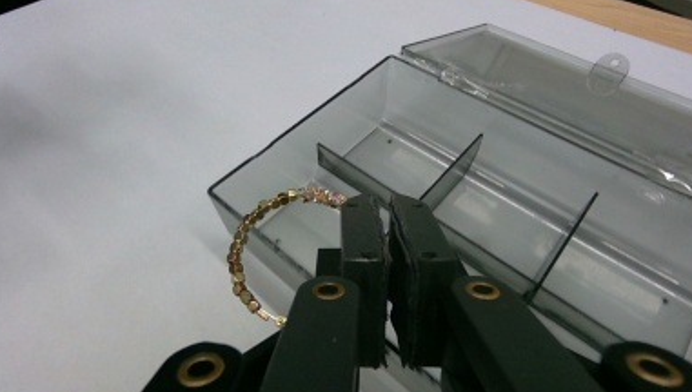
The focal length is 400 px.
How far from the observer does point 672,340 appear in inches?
6.24

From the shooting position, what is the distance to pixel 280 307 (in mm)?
174

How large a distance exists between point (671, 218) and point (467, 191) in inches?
3.33

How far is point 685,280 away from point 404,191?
130 millimetres

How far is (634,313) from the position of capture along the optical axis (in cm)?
16.6

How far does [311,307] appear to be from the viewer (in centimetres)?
6.6

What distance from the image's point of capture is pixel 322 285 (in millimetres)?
72

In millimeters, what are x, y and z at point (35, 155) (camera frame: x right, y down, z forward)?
(-187, -25, 236)

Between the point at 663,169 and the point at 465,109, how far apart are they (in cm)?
8.5

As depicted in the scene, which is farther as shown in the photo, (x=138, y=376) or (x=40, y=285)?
(x=40, y=285)

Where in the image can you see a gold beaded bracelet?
[237,247]

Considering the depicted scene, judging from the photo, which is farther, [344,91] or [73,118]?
[73,118]

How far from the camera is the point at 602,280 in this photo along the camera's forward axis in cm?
17.5

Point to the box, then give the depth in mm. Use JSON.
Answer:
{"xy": [298, 127], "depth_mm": 179}

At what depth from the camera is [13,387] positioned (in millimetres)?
156

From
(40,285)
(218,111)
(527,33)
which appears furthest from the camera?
(527,33)

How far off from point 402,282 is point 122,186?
19.5cm

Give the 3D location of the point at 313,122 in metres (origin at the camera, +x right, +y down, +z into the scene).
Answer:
(-0.015, -0.034, 0.185)

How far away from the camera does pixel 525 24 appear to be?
0.306 m
